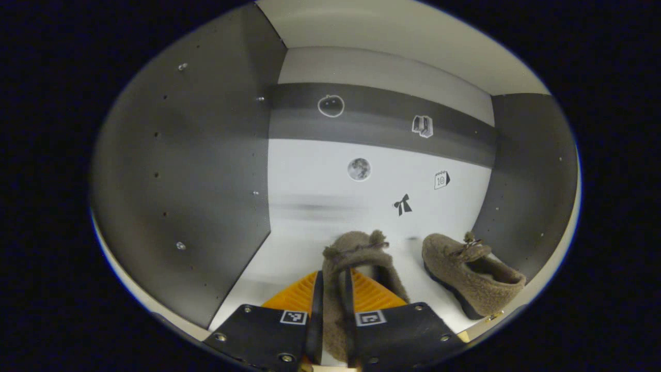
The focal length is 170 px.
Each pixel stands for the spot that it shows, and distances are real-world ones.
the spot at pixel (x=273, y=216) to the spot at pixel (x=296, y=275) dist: 5.5 inches
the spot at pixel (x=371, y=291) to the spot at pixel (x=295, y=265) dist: 7.4 inches
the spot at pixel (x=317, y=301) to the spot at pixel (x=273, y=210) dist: 9.7 inches
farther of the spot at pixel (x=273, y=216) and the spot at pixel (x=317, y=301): the spot at pixel (x=273, y=216)
